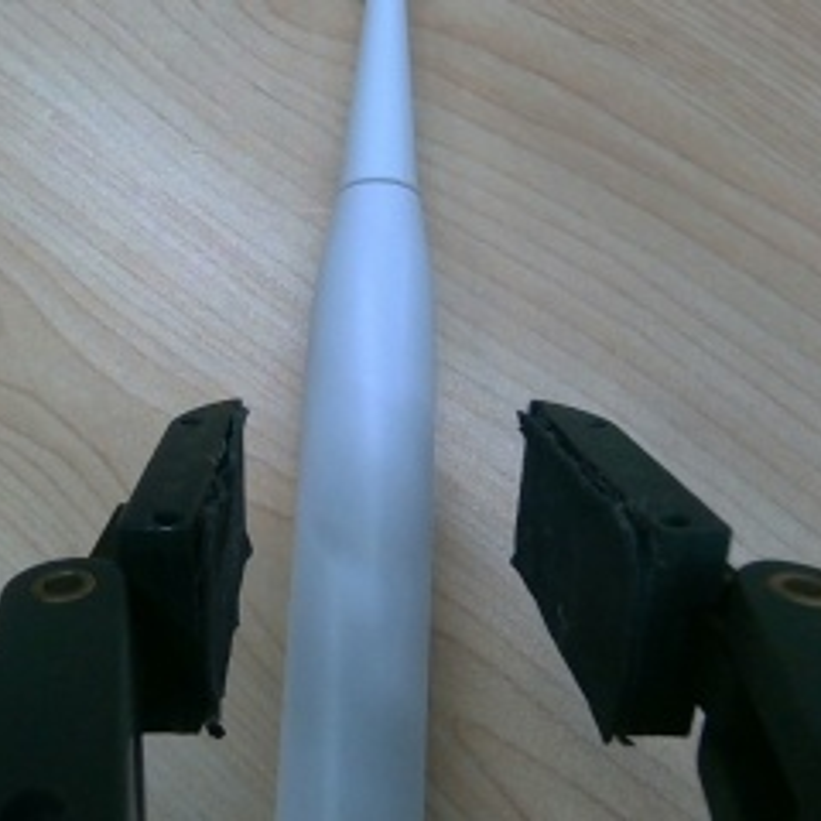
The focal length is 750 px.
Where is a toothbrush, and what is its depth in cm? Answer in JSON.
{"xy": [354, 713], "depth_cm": 12.0}
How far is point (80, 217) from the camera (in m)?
0.160
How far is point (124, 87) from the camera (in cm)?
16.5
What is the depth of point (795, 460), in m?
0.146
